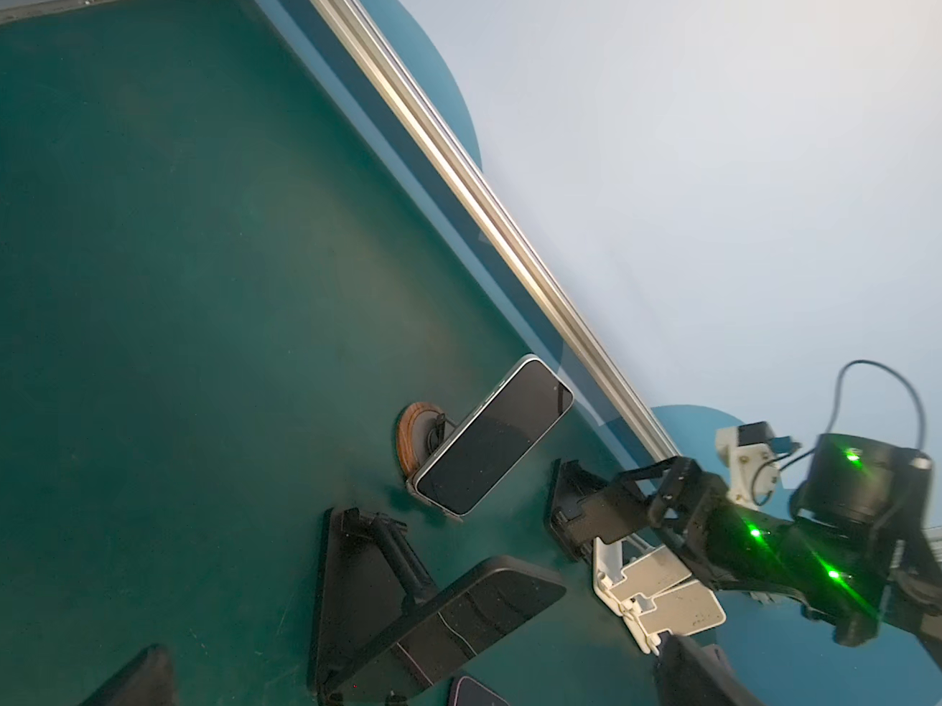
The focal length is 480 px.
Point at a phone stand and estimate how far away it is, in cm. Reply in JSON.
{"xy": [399, 633], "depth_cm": 25.5}
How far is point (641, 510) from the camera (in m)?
0.519
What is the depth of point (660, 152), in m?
0.504
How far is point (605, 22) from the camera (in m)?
0.451
